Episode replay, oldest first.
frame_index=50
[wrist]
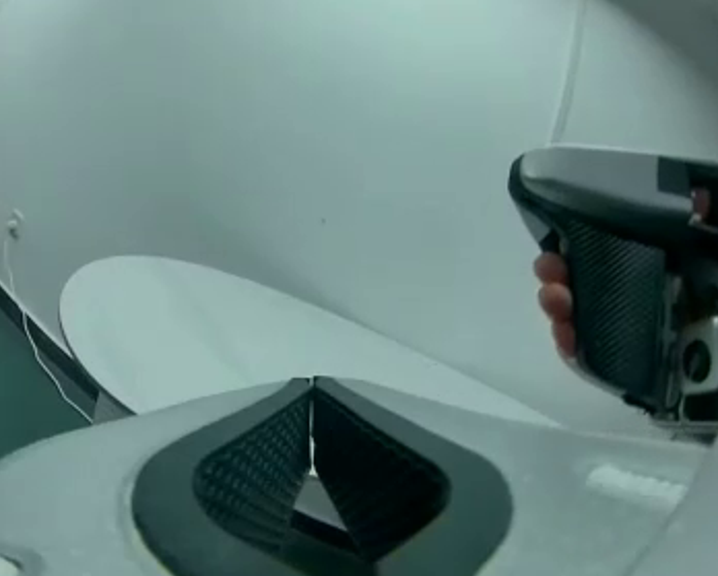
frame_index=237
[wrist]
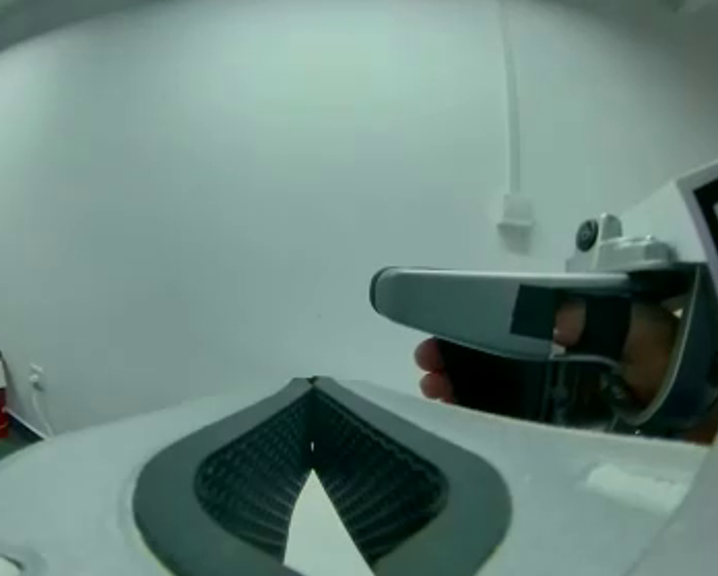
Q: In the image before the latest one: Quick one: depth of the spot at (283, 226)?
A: 84.9 centimetres
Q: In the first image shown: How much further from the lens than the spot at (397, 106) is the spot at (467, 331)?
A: 12.4 centimetres
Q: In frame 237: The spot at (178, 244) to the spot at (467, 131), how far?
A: 106.6 centimetres
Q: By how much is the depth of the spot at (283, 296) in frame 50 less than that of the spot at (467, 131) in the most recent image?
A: 16.2 centimetres
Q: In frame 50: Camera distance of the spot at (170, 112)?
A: 78.4 centimetres
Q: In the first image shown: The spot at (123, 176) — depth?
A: 82.7 centimetres
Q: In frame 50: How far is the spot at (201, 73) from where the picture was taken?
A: 75.8 centimetres
